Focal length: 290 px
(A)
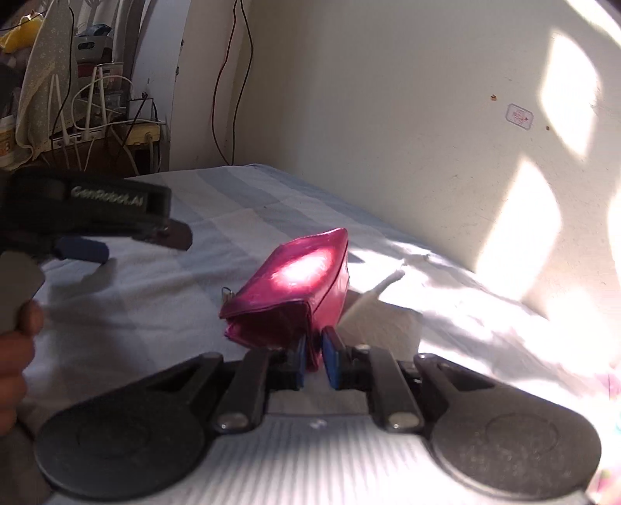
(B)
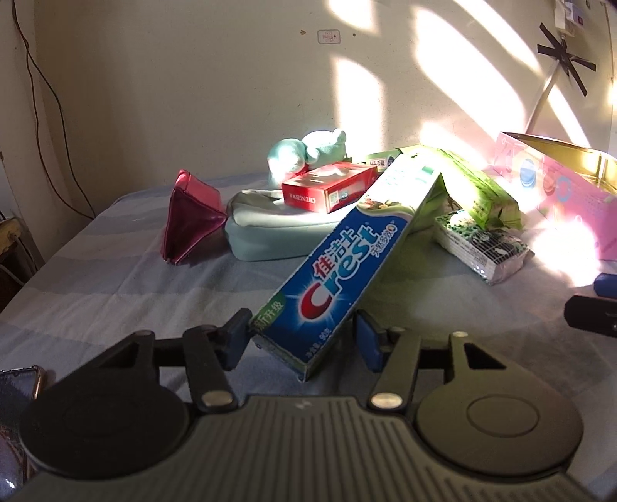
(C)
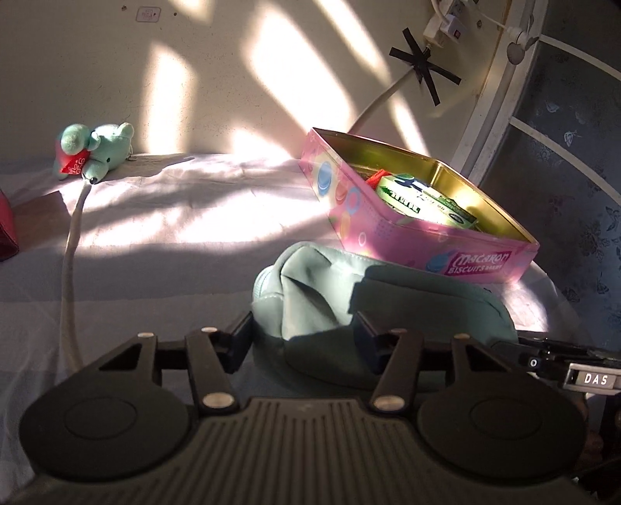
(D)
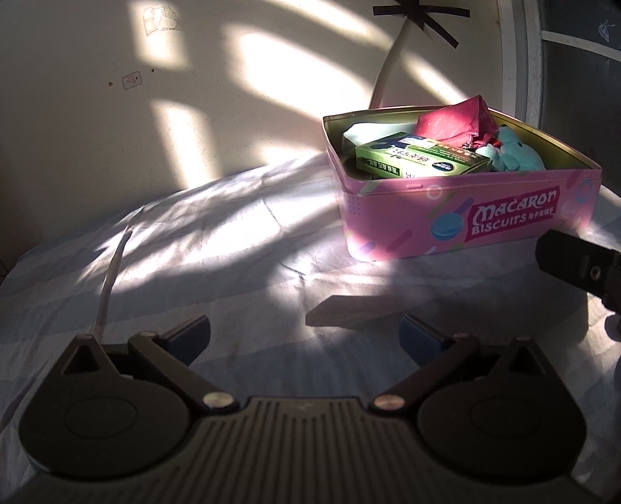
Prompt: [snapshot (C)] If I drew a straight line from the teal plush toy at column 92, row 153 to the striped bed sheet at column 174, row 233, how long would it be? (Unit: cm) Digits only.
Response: 16

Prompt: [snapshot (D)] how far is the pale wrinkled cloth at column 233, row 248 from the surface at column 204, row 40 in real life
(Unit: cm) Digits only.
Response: 34

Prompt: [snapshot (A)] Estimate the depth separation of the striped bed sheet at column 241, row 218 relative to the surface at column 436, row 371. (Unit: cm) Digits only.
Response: 25

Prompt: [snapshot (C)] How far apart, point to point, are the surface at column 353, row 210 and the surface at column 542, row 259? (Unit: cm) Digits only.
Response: 60

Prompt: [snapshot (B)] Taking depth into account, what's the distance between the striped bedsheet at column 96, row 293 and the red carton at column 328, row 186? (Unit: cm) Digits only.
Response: 24

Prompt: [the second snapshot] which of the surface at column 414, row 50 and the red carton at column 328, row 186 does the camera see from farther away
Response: surface at column 414, row 50

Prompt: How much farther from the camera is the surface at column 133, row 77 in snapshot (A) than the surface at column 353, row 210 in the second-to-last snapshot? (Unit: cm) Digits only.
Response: 31

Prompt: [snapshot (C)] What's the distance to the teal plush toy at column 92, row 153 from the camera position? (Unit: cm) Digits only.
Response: 26

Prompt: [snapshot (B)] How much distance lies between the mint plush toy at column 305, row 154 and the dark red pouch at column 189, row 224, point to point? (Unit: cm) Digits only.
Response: 17

